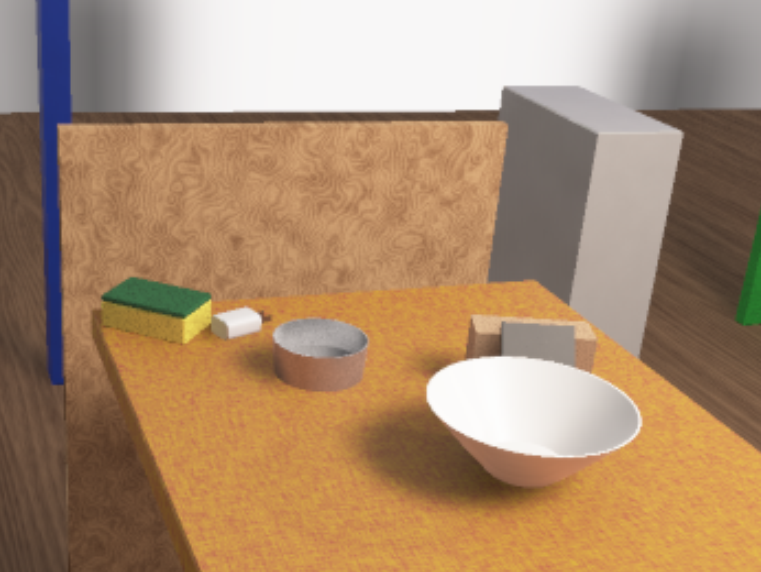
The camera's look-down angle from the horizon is 21 degrees.
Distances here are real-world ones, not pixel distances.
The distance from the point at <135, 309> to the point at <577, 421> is 0.428 m.
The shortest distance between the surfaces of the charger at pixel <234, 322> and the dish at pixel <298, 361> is 0.052 m.
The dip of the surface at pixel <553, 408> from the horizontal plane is 47 degrees.
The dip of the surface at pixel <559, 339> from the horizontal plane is 53 degrees.
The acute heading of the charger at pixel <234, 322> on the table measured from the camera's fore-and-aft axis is 45 degrees.
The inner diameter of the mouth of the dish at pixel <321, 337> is 0.084 m.
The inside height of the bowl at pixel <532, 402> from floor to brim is 0.054 m.
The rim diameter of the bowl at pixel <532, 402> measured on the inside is 0.166 m.
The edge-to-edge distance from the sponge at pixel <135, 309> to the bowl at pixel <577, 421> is 0.267 m.
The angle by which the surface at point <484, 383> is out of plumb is 42 degrees.
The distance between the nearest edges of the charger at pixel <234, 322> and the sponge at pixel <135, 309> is 0.007 m.
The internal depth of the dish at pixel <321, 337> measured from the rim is 0.026 m.
